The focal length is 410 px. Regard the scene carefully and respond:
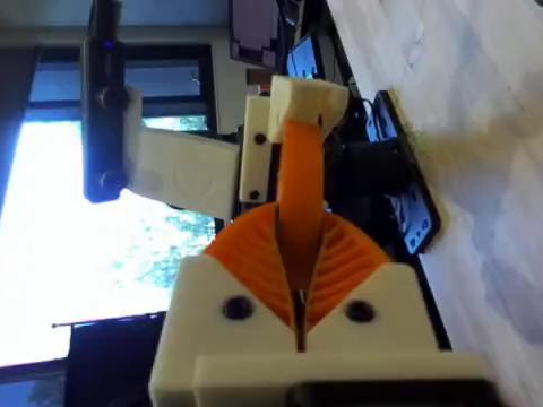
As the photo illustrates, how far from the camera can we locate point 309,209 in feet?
0.551

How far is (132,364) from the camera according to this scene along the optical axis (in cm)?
169.9

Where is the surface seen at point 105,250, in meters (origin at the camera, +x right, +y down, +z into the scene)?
(-1.012, 0.288, 2.601)

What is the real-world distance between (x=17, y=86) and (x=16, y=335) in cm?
163.8

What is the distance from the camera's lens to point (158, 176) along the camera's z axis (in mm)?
316

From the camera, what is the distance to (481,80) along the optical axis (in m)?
0.317

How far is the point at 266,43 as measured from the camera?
1.916 metres

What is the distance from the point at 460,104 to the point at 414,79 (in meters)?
0.094

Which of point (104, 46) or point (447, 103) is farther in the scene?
point (447, 103)

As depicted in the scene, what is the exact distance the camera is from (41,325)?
7.748 ft

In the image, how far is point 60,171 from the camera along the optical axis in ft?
9.064

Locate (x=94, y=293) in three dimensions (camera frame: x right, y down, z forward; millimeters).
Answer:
(-1033, 527, 2491)

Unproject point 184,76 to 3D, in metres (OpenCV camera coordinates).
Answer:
(-0.692, -1.025, 3.355)

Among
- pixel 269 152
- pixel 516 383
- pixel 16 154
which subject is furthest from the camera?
pixel 16 154

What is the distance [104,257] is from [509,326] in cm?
258.2

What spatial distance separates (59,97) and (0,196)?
0.865m

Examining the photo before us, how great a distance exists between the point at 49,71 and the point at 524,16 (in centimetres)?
341.4

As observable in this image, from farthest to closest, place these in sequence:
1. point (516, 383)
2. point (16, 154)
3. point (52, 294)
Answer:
point (16, 154), point (52, 294), point (516, 383)

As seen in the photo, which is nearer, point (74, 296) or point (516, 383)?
point (516, 383)

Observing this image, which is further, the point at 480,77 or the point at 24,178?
the point at 24,178

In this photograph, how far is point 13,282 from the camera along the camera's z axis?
2.425 meters

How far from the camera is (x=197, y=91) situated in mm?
3320

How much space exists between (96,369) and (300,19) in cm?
153.3
